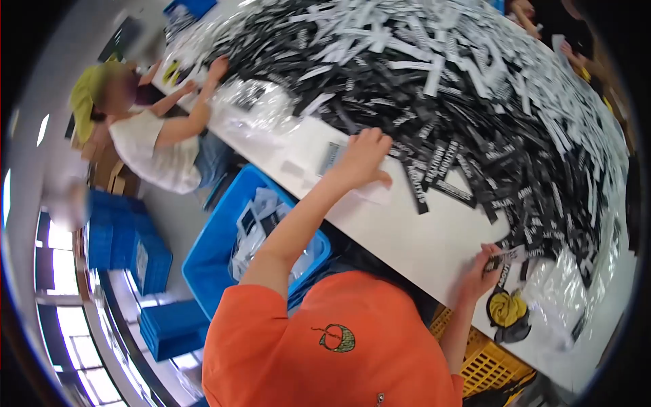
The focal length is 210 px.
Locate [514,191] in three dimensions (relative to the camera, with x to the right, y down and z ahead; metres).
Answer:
(0.420, -0.029, 0.319)

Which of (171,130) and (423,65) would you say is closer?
(423,65)

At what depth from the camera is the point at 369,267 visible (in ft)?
1.730

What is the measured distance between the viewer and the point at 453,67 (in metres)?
0.340

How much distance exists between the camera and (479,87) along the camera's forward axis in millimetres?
312

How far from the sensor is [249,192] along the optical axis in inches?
31.30

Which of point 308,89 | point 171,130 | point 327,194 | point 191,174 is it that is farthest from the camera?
point 191,174

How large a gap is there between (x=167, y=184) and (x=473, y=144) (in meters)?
1.077

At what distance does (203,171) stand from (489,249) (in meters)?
1.001

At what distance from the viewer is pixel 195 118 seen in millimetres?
594

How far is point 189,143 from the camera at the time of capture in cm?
74.9

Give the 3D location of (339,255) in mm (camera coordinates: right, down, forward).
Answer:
(42, 153, 602)

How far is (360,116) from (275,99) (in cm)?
21.4

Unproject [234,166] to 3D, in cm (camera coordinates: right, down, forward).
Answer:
(-44.2, -18.2, 93.2)

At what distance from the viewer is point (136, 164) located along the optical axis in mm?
536

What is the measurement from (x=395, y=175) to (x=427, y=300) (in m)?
0.362

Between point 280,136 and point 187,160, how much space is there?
511 mm

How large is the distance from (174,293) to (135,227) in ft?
2.885

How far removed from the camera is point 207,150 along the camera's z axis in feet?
2.573

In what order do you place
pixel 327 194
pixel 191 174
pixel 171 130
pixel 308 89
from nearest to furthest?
pixel 327 194
pixel 308 89
pixel 171 130
pixel 191 174

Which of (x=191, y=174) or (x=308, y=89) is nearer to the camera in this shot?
(x=308, y=89)

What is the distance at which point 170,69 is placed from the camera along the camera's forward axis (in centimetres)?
95.0

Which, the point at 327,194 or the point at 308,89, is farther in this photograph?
the point at 308,89
